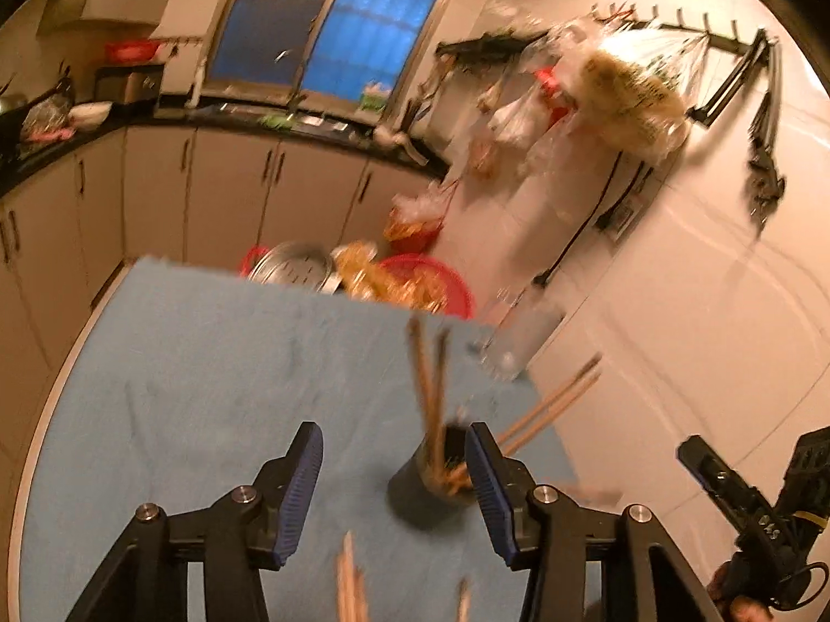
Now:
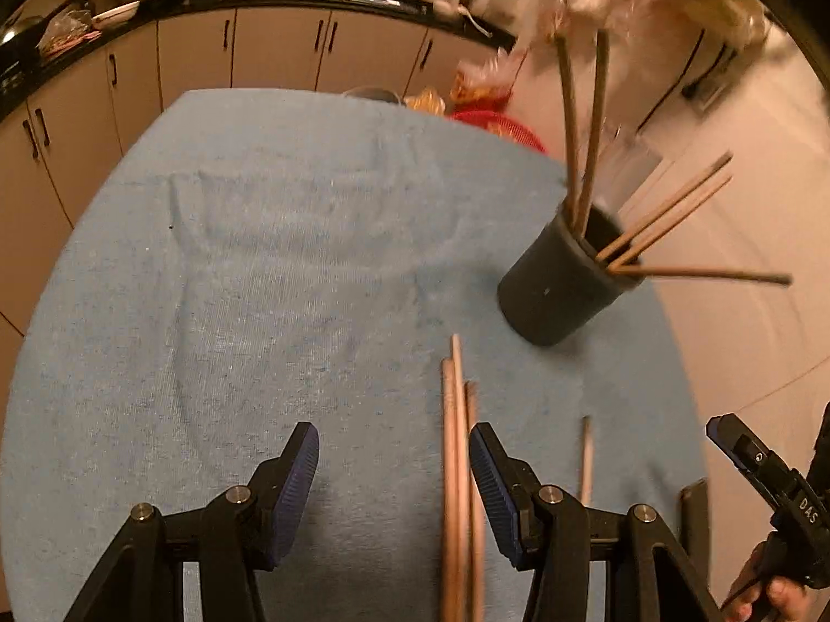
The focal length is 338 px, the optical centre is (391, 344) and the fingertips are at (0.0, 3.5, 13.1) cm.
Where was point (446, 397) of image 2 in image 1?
[338, 583]
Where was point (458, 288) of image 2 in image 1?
[353, 494]
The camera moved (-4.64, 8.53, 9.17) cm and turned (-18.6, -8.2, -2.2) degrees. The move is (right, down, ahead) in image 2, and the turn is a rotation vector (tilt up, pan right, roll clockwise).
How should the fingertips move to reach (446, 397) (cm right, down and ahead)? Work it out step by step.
In image 1: (338, 583)
Lens distortion: too large to triangulate
Depth by eye ≈ 20.8 cm
Right of the camera = (x − centre x) × depth / focal length = (446 − 391) × 20.8 / 338 = 3.4 cm
Down from the camera = (y − centre y) × depth / focal length = (397 − 344) × 20.8 / 338 = 3.3 cm
From the fingertips = (right, down, depth) − fingertips = (3.4, 3.3, 20.8) − (0.0, 3.5, 13.1) = (3.4, -0.2, 7.7) cm
Would closing now pinch that exact spot? no
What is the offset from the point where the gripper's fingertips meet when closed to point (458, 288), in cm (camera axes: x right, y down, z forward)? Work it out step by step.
In image 1: (353, 494)
Lens distortion: too large to triangulate
Depth by eye ≈ 25.6 cm
Right of the camera = (x − centre x) × depth / focal length = (458 − 391) × 25.6 / 338 = 5.1 cm
Down from the camera = (y − centre y) × depth / focal length = (288 − 344) × 25.6 / 338 = -4.2 cm
From the fingertips = (right, down, depth) − fingertips = (5.1, -4.2, 25.6) − (0.0, 3.5, 13.1) = (5.1, -7.7, 12.5) cm
Would closing now pinch that exact spot? no
